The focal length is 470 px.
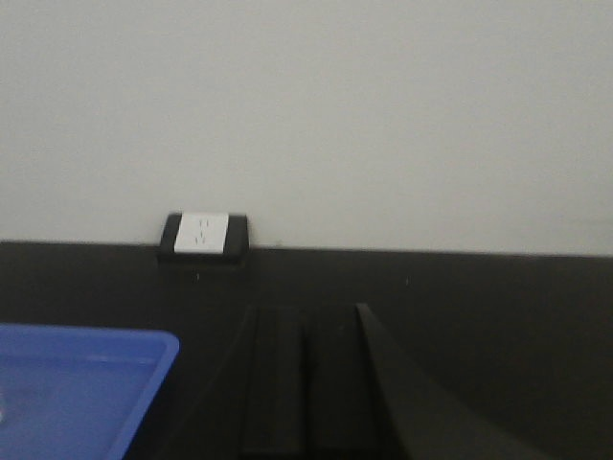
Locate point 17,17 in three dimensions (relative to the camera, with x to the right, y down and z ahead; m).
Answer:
(-0.485, -0.332, 0.802)

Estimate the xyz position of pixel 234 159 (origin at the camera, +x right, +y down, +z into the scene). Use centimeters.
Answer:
(-13.0, -10.0, 85.4)

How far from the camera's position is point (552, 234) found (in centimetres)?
86.6

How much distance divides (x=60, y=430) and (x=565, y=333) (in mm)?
614

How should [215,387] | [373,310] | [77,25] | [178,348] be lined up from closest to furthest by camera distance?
[215,387] < [178,348] < [373,310] < [77,25]

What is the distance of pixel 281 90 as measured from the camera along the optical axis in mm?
813

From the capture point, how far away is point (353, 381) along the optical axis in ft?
0.297

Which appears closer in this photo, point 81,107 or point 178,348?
point 178,348

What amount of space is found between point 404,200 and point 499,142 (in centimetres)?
18.7

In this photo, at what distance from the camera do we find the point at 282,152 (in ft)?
2.773

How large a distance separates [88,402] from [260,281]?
314 mm

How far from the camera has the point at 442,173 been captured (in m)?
0.842

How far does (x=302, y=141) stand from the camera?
83.7cm

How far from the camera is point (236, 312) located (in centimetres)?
68.4

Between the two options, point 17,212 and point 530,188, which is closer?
point 530,188

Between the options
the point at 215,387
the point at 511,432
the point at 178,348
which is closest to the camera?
the point at 215,387

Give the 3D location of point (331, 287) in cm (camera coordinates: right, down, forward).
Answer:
(4.0, 11.6, 74.9)

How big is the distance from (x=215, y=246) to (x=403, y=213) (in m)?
0.345

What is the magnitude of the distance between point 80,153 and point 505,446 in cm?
92.1

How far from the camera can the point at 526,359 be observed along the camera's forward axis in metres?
0.584

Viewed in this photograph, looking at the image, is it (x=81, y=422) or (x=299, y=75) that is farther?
(x=299, y=75)

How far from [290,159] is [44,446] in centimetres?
55.2

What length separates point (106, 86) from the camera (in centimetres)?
82.7
